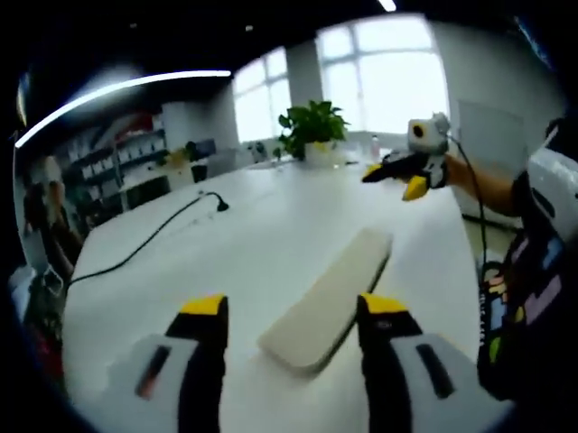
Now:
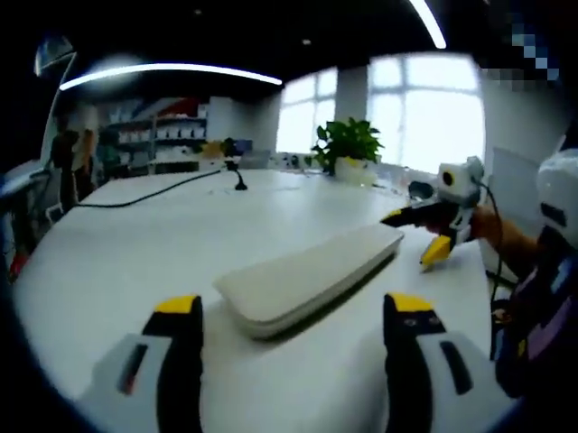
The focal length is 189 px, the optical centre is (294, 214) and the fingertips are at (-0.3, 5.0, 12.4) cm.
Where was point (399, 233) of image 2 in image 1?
[389, 235]
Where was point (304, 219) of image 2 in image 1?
[296, 227]
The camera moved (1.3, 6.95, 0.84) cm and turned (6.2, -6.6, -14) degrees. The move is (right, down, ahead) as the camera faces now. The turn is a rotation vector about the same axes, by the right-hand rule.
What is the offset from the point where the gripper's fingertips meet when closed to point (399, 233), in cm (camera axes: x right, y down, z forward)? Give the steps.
Same point in image 1: (389, 235)
Lens distortion: significant, but it mostly cancels in the depth
Corrected for the turn = (389, 235) rotated by (-6.2, 6.6, 14) degrees = (409, 286)
Shift in y = 286 - 233 = 53 px
Pixels from centre = 286 - 214 = 72 px
Depth = (focal length * move down - pixels from centre * move ahead) / shift = (189 * 6.95 - 72 * 0.84) / 53 = (1313.55 - 60.48) / 53 = 1253.07 / 53 = 23.6 cm
Right of the camera: about 14.8 cm
Down from the camera: about 2.6 cm
From the fingertips = (right, down, depth) - fingertips = (14.8, 2.6, 23.6) - (-0.3, 5.0, 12.4) = (15.1, -2.4, 11.2) cm
Between the fingers? no
